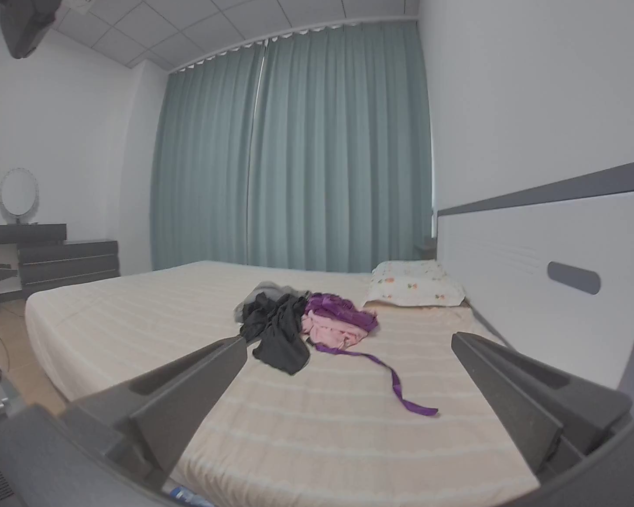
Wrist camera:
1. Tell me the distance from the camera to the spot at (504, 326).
Around 0.52 m
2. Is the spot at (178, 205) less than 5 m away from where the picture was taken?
Yes
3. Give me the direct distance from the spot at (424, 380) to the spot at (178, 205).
Around 2.87 m
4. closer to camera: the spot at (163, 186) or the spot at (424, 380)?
The spot at (424, 380)
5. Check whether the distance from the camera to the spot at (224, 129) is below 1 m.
No
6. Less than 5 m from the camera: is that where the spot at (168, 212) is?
Yes
